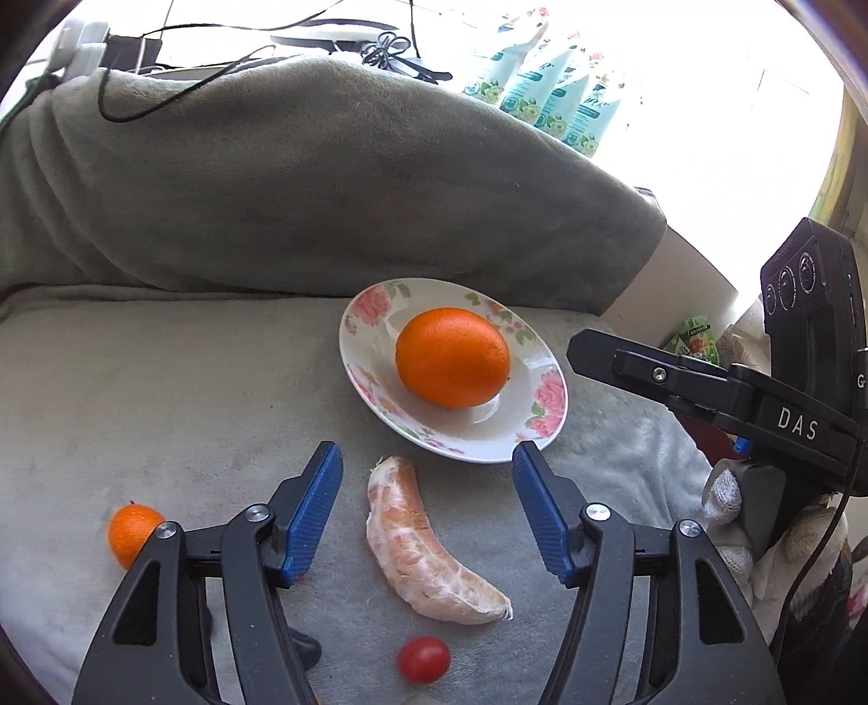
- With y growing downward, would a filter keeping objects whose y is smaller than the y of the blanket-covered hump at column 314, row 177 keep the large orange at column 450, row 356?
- no
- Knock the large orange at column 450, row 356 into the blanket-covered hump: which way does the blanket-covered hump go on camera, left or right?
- left
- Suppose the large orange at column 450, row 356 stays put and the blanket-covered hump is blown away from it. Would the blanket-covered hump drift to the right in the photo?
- no
